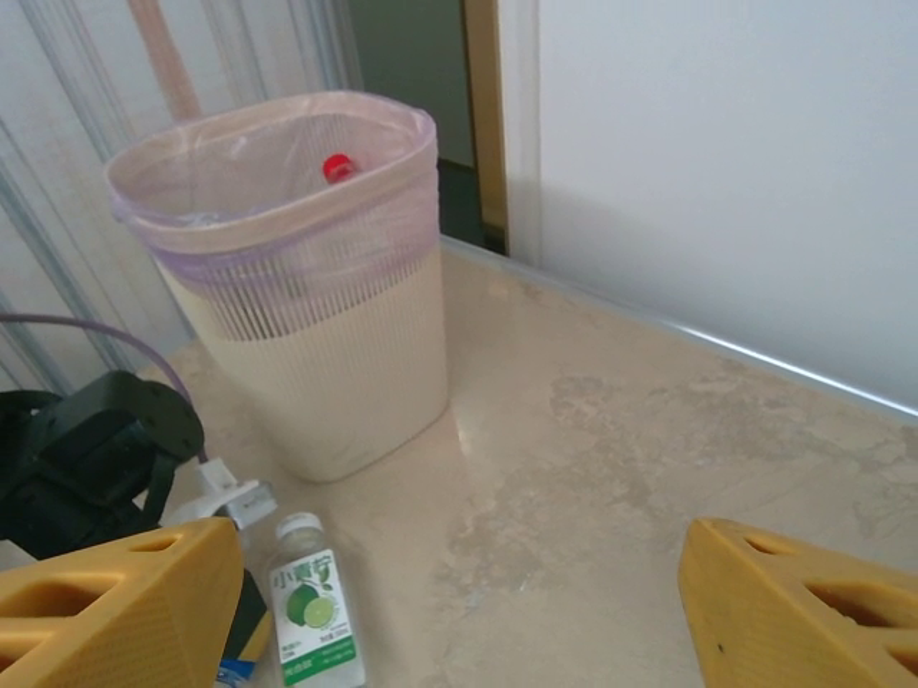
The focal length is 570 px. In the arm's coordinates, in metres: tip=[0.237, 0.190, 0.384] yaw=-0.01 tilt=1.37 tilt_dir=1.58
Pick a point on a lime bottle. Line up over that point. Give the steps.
Lime bottle: at (320, 655)
Where the gripper would land: below the picture
Offset right in the picture ≈ -0.132 m
Offset up in the picture ≈ 0.123 m
Picture right, in the arm's axes = (cos(yaw), sin(yaw)) = (cos(-0.01), sin(-0.01)) = (1.000, -0.010)
Picture up, in the arm's axes = (-sin(yaw), cos(yaw)) = (0.010, 1.000)
Move = offset right · picture right + offset up · picture up = -0.132 · (1.000, -0.010) + 0.123 · (0.010, 1.000) = (-0.131, 0.124) m
New position = tip + move = (0.237, 0.190) + (-0.131, 0.124) = (0.106, 0.314) m
Length of the move = √((-0.131)² + 0.124²) = 0.180 m
Lined up before moving (within 0.02 m)? 0.180 ≥ 0.02, so no
